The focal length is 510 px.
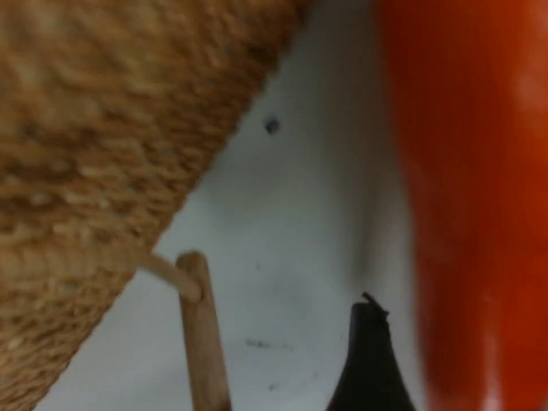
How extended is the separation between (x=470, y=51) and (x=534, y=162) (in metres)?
0.02

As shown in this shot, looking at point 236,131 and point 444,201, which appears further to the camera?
point 236,131

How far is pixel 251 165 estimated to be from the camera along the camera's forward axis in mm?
135

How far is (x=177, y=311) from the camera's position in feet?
0.48

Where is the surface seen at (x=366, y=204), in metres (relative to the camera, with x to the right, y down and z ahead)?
(0.023, 0.000, 0.125)

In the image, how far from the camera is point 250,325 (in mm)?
140

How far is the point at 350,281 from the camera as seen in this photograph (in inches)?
5.08

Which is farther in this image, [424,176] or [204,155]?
[204,155]

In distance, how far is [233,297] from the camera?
14.1 cm

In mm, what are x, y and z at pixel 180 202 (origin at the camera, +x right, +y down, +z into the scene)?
(-23, -1, 127)

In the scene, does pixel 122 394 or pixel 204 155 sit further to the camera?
pixel 122 394

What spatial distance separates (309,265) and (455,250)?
0.04 m

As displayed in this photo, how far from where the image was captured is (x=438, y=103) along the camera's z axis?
0.09m

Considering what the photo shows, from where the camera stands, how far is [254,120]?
13.2cm

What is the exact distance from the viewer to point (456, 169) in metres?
0.09

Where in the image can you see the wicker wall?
(37, 143)

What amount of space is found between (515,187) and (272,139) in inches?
2.43

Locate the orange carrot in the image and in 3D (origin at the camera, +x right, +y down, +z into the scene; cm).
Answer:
(494,143), at (3.8, -1.1, 8.8)
